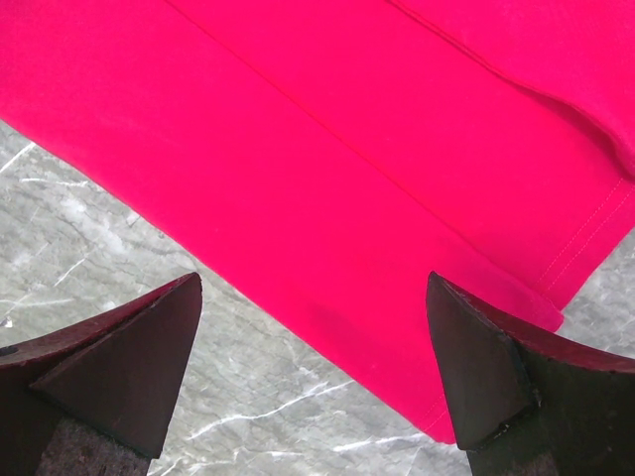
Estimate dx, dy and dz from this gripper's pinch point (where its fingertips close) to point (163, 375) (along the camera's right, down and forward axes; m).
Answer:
(-0.043, 0.023, -0.034)

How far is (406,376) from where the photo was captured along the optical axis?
0.234m

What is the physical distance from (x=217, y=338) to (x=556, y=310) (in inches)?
8.01

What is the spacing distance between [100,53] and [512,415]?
26.2 centimetres

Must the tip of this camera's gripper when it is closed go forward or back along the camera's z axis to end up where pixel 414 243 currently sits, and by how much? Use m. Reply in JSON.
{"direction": "forward", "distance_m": 0.074}

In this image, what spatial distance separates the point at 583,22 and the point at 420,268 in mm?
146

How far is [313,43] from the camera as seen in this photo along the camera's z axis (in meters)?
0.210

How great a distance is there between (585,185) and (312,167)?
0.491 ft

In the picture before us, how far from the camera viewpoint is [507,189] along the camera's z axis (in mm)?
214

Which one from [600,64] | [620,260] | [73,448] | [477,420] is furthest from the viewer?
[620,260]

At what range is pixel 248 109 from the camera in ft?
0.721

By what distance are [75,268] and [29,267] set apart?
34 millimetres

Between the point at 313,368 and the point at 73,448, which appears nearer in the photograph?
the point at 73,448

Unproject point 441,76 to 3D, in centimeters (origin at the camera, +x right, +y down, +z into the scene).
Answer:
(6.2, -8.5, 20.8)

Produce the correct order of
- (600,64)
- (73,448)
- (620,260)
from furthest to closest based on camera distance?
1. (620,260)
2. (600,64)
3. (73,448)

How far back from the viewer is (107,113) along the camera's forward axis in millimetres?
228

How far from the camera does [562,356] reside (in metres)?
0.073

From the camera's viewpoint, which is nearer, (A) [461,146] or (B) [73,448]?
(B) [73,448]

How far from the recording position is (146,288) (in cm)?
25.2

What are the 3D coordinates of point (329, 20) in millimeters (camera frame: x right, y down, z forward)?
(2, -115, 207)

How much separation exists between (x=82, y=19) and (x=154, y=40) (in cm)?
4.4

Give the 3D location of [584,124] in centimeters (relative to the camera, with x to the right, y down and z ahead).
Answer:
(13.7, -5.9, 20.4)

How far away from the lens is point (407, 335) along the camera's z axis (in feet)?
0.760

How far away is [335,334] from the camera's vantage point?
236 mm

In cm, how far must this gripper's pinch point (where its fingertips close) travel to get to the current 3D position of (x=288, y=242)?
8.4

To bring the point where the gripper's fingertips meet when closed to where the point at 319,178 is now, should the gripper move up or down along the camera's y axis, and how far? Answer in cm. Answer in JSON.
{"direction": "up", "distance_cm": 5.1}

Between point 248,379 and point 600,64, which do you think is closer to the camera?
point 600,64
